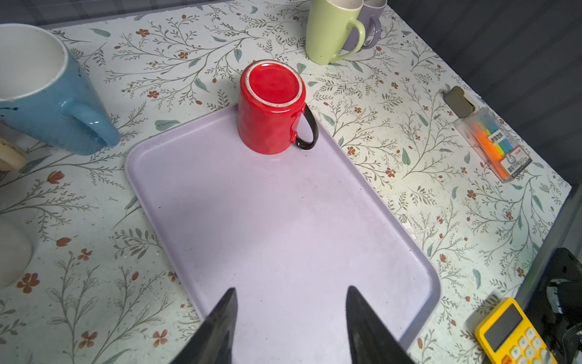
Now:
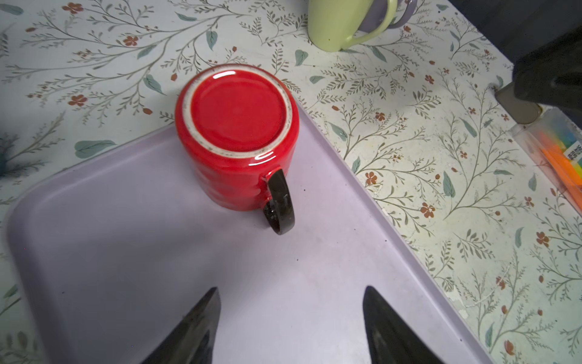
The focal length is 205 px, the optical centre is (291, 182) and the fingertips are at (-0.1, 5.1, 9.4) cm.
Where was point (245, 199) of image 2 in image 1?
[276, 139]
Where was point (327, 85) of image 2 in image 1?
[320, 88]
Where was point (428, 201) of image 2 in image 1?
[391, 166]
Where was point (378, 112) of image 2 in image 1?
[356, 107]
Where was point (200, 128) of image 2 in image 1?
[254, 90]
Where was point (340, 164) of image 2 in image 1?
[330, 140]
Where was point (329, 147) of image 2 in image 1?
[322, 128]
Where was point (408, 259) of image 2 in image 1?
[376, 201]
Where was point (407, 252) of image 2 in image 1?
[375, 197]
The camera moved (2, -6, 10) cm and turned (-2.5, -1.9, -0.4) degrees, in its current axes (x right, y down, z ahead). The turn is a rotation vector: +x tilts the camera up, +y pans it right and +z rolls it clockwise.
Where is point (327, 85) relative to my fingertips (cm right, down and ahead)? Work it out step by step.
In image 1: (320, 88)
Lens distortion: small
Corrected for the turn = (320, 88) rotated by (2.5, 1.9, 0.4) degrees = (328, 77)
Shift in y = 77 - 85 = -8 px, too small to triangulate
Depth by eye ~ 27.6 cm
Right of the camera ~ 4.8 cm
Down from the camera ~ -12.2 cm
Offset = (right, down, depth) - fingertips = (4.8, -12.2, 27.6) - (-0.1, 5.1, 9.4) = (4.9, -17.3, 18.2) cm
Would the fingertips close on that exact spot? no
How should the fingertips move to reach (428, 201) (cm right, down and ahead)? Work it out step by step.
In image 1: (391, 166)
Lens distortion: small, but non-square pixels can throw off triangulation
Depth by eye ~ 24.5 cm
Right of the camera ~ 16.5 cm
Down from the camera ~ 2.1 cm
Offset = (right, down, depth) - fingertips = (16.5, 2.1, 24.5) - (-0.1, 5.1, 9.4) = (16.6, -3.0, 15.1) cm
Would the fingertips close on that exact spot? no
